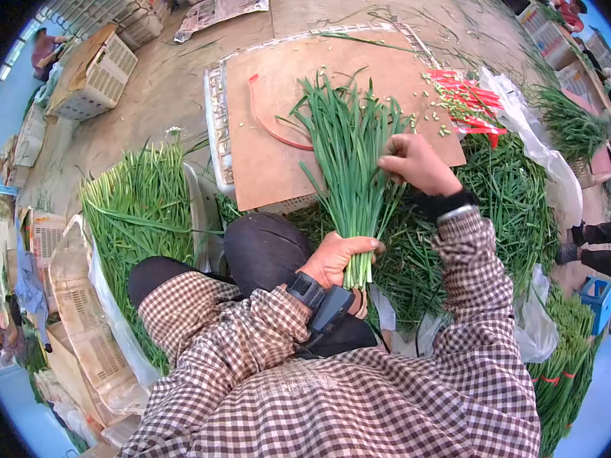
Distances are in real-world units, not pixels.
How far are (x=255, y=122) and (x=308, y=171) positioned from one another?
153mm

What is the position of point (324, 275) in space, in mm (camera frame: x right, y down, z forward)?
(26, 64, 323)

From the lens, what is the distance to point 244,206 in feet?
1.37

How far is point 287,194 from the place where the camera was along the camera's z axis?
41.2 cm

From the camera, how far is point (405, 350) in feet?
2.29

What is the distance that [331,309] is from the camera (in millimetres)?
296

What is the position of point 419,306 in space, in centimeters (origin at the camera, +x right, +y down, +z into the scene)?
(36.1, 24.7, 65.5)

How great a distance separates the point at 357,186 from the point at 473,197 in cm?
40.0

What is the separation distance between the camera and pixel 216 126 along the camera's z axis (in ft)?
1.46

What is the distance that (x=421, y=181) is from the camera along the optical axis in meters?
0.28

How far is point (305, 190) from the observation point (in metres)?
0.41

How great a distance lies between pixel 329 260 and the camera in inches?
12.69

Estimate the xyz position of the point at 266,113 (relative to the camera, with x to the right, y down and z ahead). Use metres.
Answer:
(-0.079, -0.229, 0.421)

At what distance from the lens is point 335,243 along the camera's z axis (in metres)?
0.34

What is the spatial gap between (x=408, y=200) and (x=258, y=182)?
16.00 inches

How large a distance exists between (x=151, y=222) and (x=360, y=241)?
18.19 inches

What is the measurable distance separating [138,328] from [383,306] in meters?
0.73
